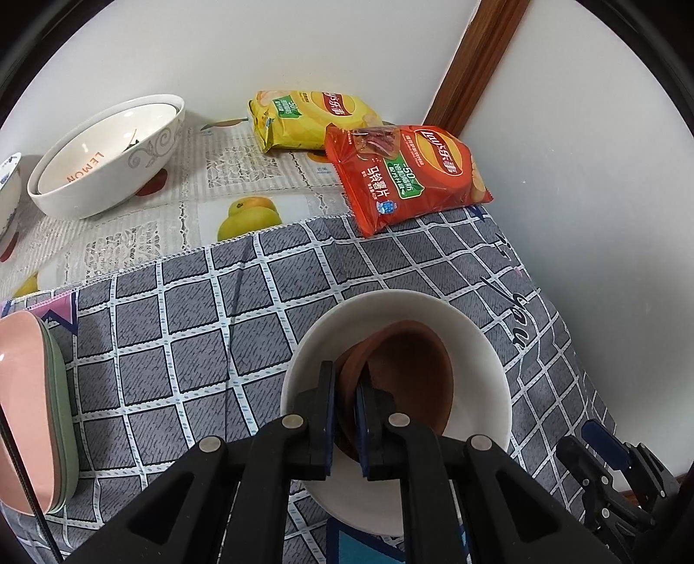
distance from the point at (x=528, y=159) to the white bowl at (x=477, y=347):
39 cm
the point at (x=435, y=233) or the point at (x=522, y=426) nearer camera:
The point at (x=522, y=426)
brown bowl position in the image:
(x=412, y=378)
